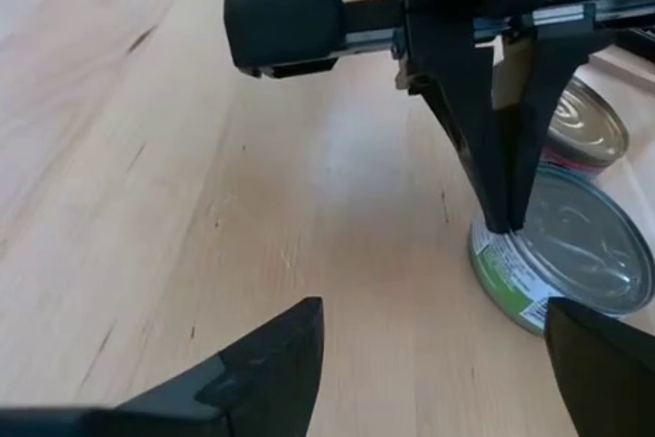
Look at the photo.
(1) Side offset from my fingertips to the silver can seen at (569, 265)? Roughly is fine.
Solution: 7 cm to the right
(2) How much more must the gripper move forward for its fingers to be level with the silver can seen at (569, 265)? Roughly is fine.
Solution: roughly 8 cm
